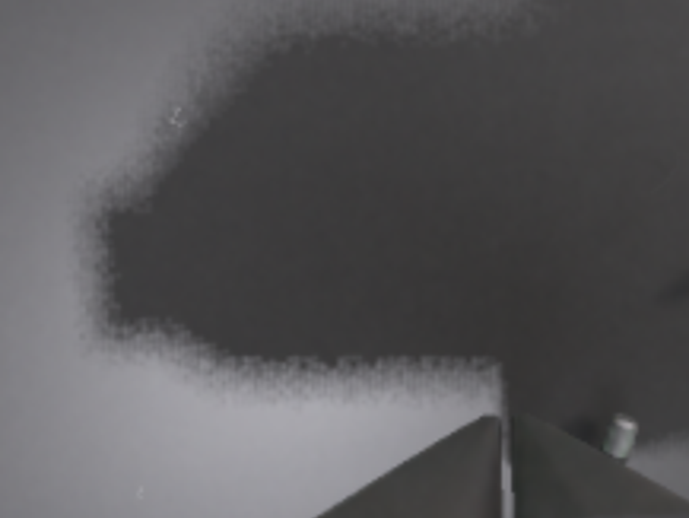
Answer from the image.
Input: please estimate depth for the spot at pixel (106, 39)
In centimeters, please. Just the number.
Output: 14.4
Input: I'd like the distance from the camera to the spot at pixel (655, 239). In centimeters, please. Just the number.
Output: 13.9
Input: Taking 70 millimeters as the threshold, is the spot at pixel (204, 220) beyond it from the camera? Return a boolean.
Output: True
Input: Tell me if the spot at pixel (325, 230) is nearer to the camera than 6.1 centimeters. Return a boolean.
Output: False
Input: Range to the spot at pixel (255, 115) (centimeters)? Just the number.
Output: 14.3
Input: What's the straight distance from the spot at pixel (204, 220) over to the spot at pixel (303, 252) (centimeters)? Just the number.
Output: 1.2
